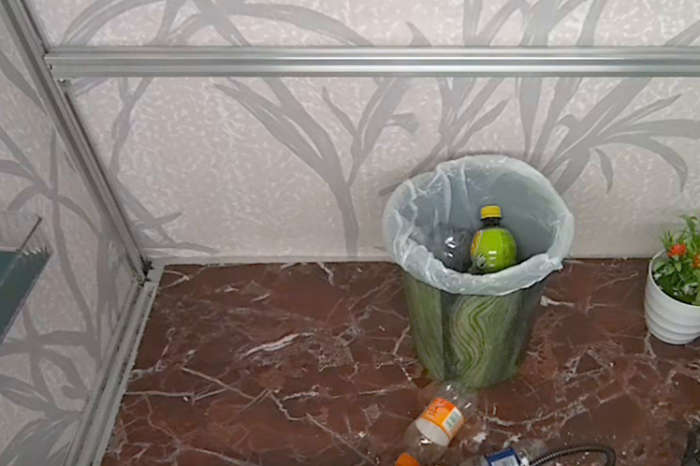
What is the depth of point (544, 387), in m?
1.065
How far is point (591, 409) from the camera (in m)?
1.041
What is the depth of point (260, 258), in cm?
126.5
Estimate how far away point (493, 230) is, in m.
1.015
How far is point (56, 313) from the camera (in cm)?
102.9
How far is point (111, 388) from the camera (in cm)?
109.3
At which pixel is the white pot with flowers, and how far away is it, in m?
(693, 279), 1.029 m
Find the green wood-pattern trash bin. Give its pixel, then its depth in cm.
(470, 342), 96.2 cm
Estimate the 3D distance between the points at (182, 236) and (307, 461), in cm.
50.8
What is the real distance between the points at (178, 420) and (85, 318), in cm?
25.3
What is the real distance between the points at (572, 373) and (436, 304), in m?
0.292
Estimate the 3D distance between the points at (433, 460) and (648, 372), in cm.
37.5
